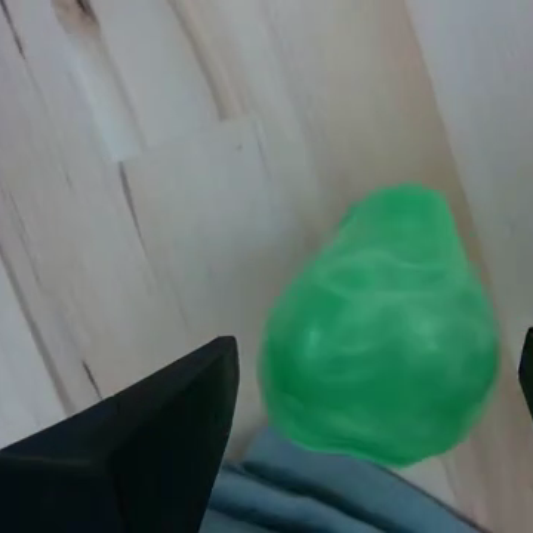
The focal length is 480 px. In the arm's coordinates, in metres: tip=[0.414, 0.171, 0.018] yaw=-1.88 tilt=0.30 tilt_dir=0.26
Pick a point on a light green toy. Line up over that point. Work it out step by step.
Light green toy: at (378, 363)
Where the gripper would land: (376, 355)
Gap right in the picture ≈ 0.003 m
Gap up in the picture ≈ 0.005 m
Picture right, in the arm's axes = (cos(yaw), sin(yaw)) = (cos(-1.88), sin(-1.88)) = (-0.304, -0.953)
Picture up, in the arm's axes = (-sin(yaw), cos(yaw)) = (0.953, -0.304)
Move = gap right · picture right + gap up · picture up = 0.003 · (-0.304, -0.953) + 0.005 · (0.953, -0.304) = (0.004, -0.004) m
Goal = tip + move = (0.414, 0.171) + (0.004, -0.004) = (0.418, 0.167) m
Distance to move = √(0.004² + (-0.004)²) = 0.006 m
Lined up to begin with (within 0.02 m)? 0.006 < 0.02, so yes
